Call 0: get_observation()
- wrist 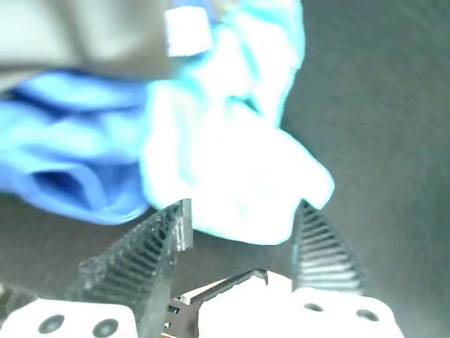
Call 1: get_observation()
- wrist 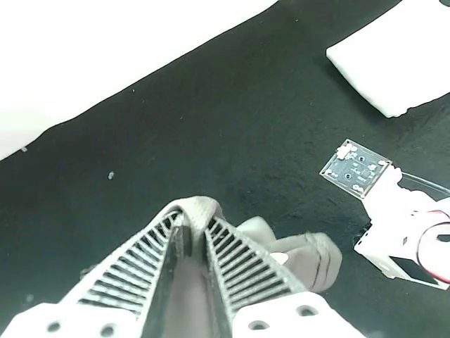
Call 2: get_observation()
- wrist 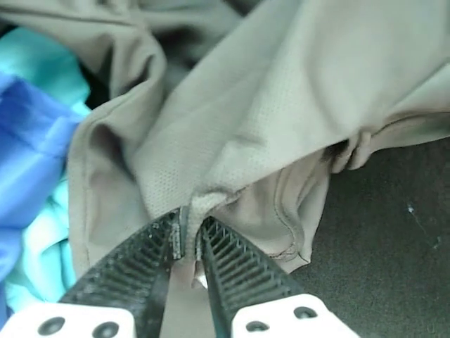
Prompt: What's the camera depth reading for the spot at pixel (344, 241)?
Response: 21.9 cm

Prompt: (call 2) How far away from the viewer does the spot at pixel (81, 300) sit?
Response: 8.2 cm

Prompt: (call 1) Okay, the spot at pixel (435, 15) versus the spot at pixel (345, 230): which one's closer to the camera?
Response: the spot at pixel (345, 230)

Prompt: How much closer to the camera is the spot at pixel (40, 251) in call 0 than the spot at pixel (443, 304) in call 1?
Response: 6.3 cm

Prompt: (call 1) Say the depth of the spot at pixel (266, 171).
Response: 41.4 cm

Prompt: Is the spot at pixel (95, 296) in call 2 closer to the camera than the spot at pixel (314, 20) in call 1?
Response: yes

